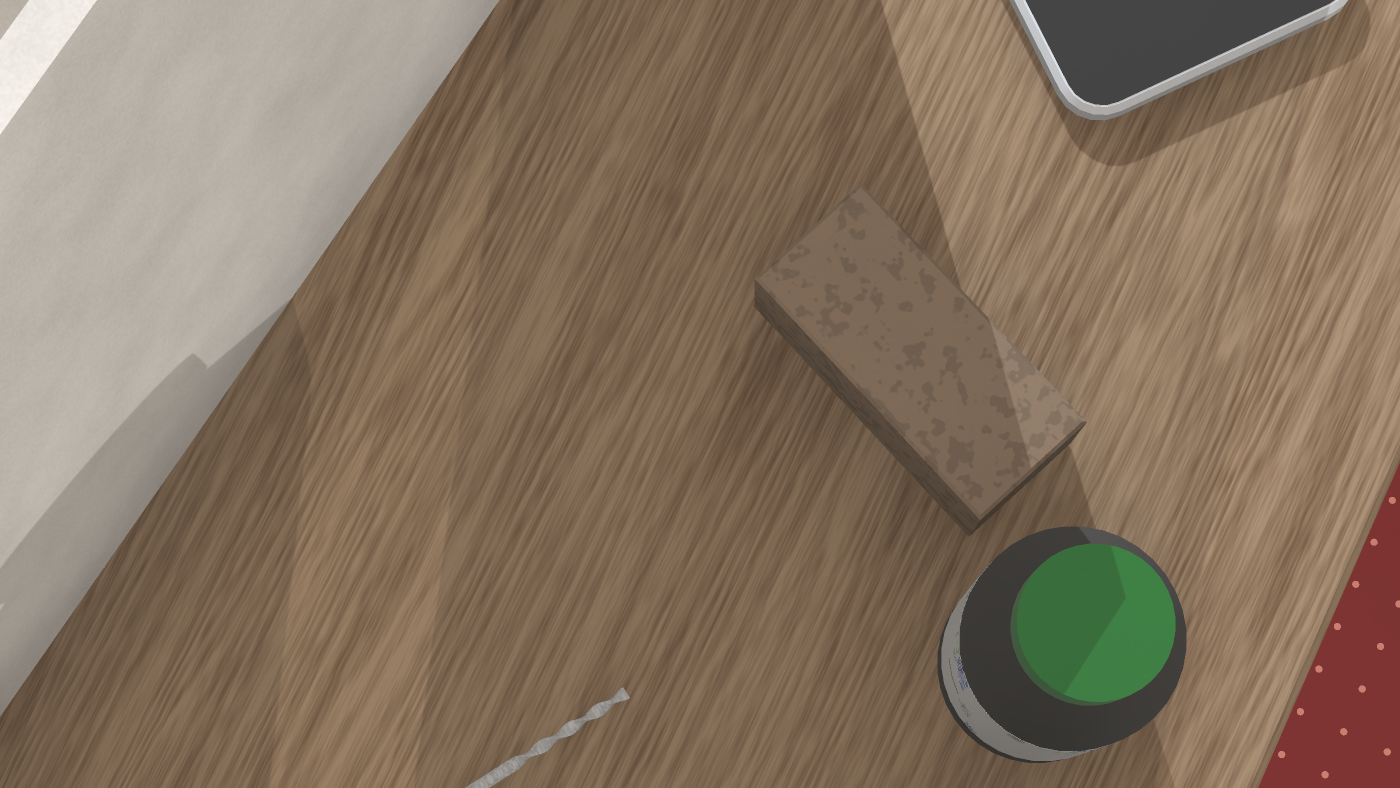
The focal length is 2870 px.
(1) Measure the straight-line distance from the bottle at column 1062, row 646 to the spot at column 1196, row 537. In centimeters, please.
Solution: About 12.8 cm.
(2) Guess how far the box at column 915, row 359 is from the lens. In centimeters, please.
Solution: About 63.4 cm.
(3) Estimate depth: the bottle at column 1062, row 646. In centimeters, please.
Solution: About 54.2 cm.
